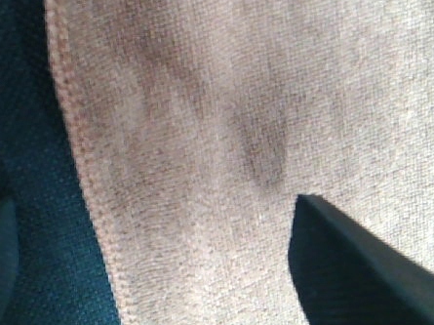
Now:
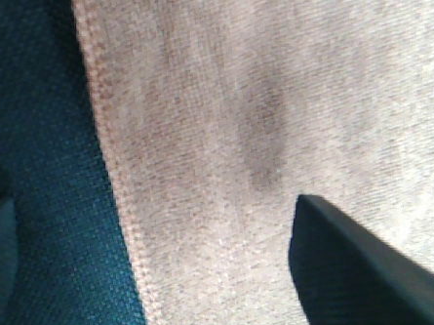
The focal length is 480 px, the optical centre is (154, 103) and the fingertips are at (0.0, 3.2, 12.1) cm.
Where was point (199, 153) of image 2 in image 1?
[182, 202]
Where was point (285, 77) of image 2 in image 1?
[263, 126]
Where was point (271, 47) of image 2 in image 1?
[249, 98]
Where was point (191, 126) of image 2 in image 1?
[174, 177]
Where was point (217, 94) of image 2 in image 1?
[199, 145]
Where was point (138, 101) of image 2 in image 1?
[121, 152]
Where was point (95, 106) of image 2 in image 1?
[76, 159]
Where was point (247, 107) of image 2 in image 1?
[228, 157]
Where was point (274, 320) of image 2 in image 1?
out of view
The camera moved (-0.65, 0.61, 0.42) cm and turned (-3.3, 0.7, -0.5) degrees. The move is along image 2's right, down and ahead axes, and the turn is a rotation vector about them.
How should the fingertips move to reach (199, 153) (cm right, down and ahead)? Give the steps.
In image 1: (182, 202)
Lens distortion: small
Without the rotation = (182, 202) rotated by (3.3, -0.7, 0.5) degrees = (175, 174)
Shift in x = 175 − 199 = -24 px
Pixels from centre = 175 − 154 = 21 px
Depth = (focal length × move right − pixels from centre × move ahead) / shift = (480 × (-0.65) − 21 × 0.42) / (-24) = (-312 − 8.82) / (-24) = -320.82 / (-24) = 13.4 cm
Right of the camera = (x − centre x) × depth / focal length = (199 − 154) × 13.4 / 480 = 1.3 cm
Down from the camera = (y − centre y) × depth / focal length = (153 − 103) × 13.4 / 480 = 1.4 cm
Offset = (right, down, depth) − fingertips = (1.3, 1.4, 13.4) − (0.0, 3.2, 12.1) = (1.3, -1.8, 1.3) cm
Would the fingertips close on that exact spot? no
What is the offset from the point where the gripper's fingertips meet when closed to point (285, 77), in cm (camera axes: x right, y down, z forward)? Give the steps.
In image 1: (263, 126)
Lens distortion: small
Without the rotation = (263, 126) rotated by (3.3, -0.7, 0.5) degrees = (257, 99)
Shift in x = 257 − 285 = -28 px
Pixels from centre = 257 − 154 = 103 px
Depth = (focal length × move right − pixels from centre × move ahead) / shift = (480 × (-0.65) − 103 × 0.42) / (-28) = (-312 − 43.26) / (-28) = -355.26 / (-28) = 12.7 cm
Right of the camera = (x − centre x) × depth / focal length = (285 − 154) × 12.7 / 480 = 3.5 cm
Down from the camera = (y − centre y) × depth / focal length = (77 − 103) × 12.7 / 480 = -0.7 cm
Offset = (right, down, depth) − fingertips = (3.5, -0.7, 12.7) − (0.0, 3.2, 12.1) = (3.5, -3.9, 0.6) cm
Would the fingertips close on that exact spot? no
